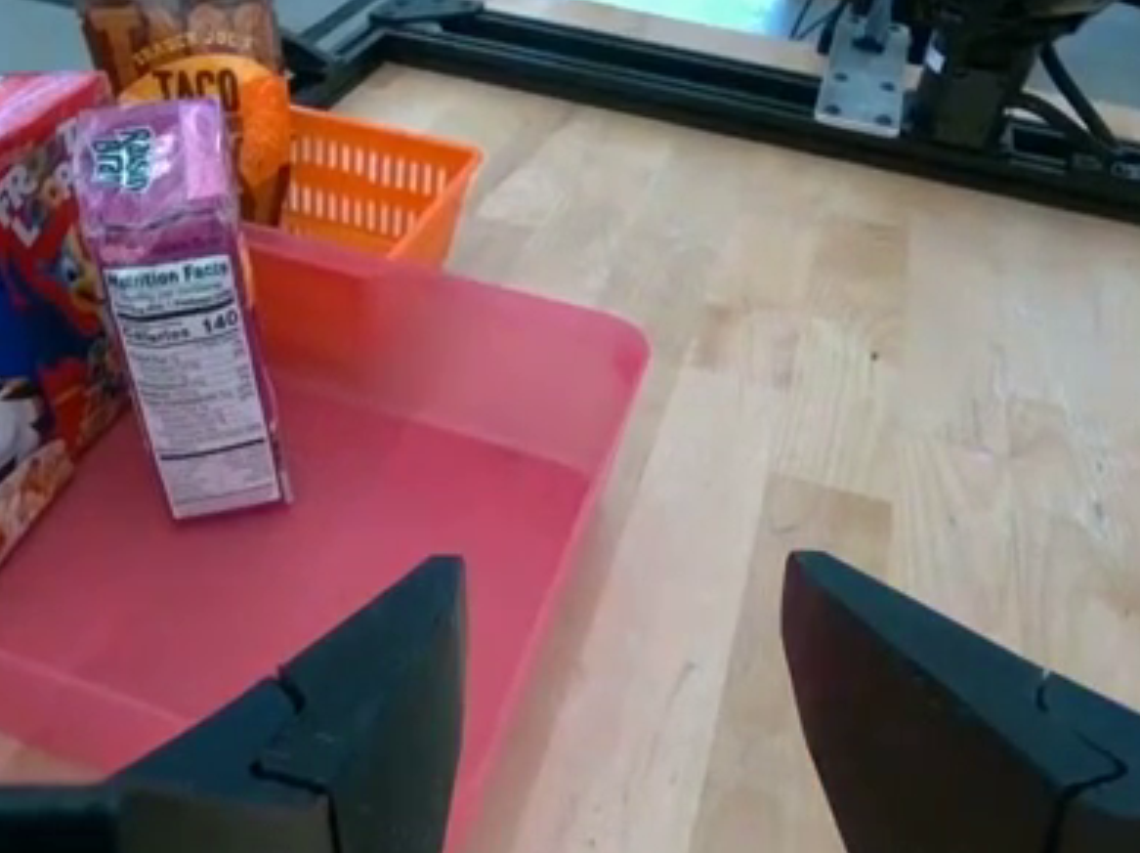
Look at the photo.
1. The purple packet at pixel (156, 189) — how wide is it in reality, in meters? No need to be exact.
0.04 m
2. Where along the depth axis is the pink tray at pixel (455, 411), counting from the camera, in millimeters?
374 mm
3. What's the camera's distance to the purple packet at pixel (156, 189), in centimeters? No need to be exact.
26 cm
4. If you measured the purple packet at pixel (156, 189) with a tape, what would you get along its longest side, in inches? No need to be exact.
5 in
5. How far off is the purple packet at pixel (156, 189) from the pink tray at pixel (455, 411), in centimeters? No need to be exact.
15 cm
